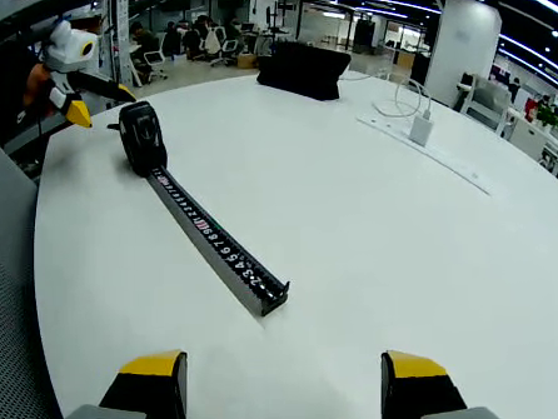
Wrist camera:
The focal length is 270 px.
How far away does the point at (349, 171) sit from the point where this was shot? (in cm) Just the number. 34.7
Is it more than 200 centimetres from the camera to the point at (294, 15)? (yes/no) Yes.
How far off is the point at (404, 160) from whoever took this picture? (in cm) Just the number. 39.6
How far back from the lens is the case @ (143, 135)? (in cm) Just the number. 28.3
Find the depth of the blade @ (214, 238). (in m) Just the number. 0.220
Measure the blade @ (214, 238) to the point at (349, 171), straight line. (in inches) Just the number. 8.3
